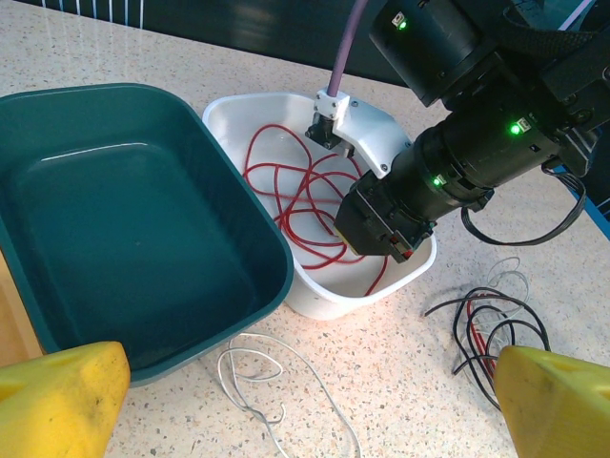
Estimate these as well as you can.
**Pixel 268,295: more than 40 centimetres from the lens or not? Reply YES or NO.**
NO

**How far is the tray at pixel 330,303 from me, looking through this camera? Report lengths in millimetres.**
283 millimetres

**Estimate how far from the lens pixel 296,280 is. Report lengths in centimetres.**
28.4 centimetres

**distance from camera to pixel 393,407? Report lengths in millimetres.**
310 millimetres

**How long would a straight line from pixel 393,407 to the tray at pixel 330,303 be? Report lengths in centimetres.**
11.1 centimetres

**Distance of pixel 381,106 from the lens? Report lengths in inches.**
24.1 inches

